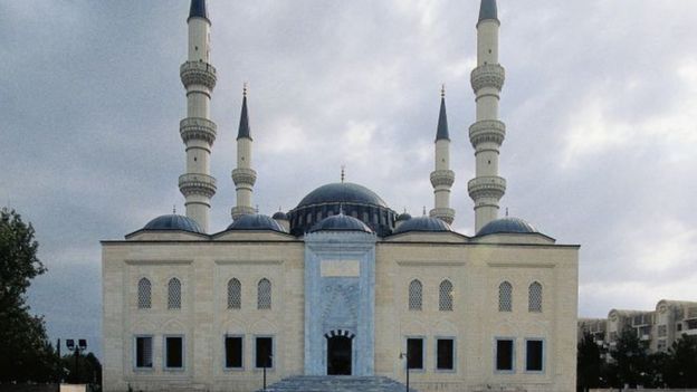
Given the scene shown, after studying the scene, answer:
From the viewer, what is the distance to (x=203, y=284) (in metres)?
25.2

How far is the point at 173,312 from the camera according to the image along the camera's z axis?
82.5ft

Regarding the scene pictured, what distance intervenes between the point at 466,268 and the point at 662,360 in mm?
19056

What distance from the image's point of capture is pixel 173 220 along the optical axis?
27141 millimetres

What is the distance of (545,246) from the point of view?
2580 centimetres

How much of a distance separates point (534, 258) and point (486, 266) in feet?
7.55

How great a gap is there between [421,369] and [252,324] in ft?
26.0

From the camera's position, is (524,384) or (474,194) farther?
(474,194)

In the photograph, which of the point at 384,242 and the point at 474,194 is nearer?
the point at 384,242

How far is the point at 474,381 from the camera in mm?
25031

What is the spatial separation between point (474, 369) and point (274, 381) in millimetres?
9083

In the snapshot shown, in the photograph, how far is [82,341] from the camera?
22453 mm

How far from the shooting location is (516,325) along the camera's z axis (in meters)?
25.3

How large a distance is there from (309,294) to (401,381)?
18.6 ft

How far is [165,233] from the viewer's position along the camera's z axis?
1044 inches

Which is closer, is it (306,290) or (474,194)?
(306,290)

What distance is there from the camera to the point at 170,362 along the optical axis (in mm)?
24984

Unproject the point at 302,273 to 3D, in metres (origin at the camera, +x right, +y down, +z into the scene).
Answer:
(-2.12, 3.53, 25.25)

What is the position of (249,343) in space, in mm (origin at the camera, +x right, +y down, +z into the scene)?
(-4482, 6685, 24984)

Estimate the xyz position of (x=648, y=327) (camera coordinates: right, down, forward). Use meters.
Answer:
(29.63, 13.02, 54.44)

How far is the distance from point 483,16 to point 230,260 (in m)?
22.3
